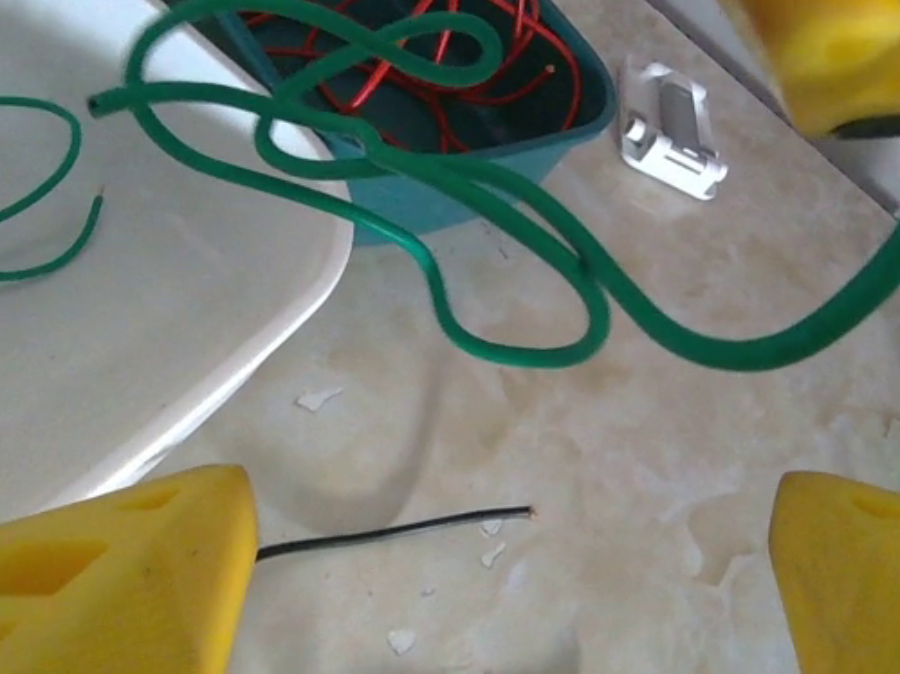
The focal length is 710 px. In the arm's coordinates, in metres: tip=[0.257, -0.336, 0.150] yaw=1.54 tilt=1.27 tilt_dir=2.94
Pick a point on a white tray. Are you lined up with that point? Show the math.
White tray: pixel (141, 296)
Going straight down, the gripper lands at: (513, 506)
Error right in the picture ~ -0.067 m
Error up in the picture ~ 0.104 m
Picture right, in the arm's axes = (cos(yaw), sin(yaw)) = (cos(1.54), sin(1.54)) = (0.031, 1.000)
Picture up, in the arm's axes = (-sin(yaw), cos(yaw)) = (-1.000, 0.031)
Move = error right * picture right + error up * picture up = -0.067 * (0.031, 1.000) + 0.104 * (-1.000, 0.031) = (-0.106, -0.064) m
Goal = tip + move = (0.257, -0.336) + (-0.106, -0.064) = (0.151, -0.400) m
Length of the move = sqrt((-0.106)**2 + (-0.064)**2) = 0.124 m
Lined up (within 0.02 m)? 0.124 >= 0.02, so no
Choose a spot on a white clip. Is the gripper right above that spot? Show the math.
White clip: pixel (673, 134)
Going straight down, the gripper lands at: (513, 506)
Error right in the picture ~ 0.151 m
Error up in the picture ~ 0.285 m
Picture right, in the arm's axes = (cos(yaw), sin(yaw)) = (cos(1.54), sin(1.54)) = (0.031, 1.000)
Picture up, in the arm's axes = (-sin(yaw), cos(yaw)) = (-1.000, 0.031)
Move = error right * picture right + error up * picture up = 0.151 * (0.031, 1.000) + 0.285 * (-1.000, 0.031) = (-0.280, 0.160) m
Goal = tip + move = (0.257, -0.336) + (-0.280, 0.160) = (-0.023, -0.176) m
Length of the move = sqrt((-0.280)**2 + 0.160**2) = 0.322 m
Lined up (within 0.02 m)? 0.322 >= 0.02, so no
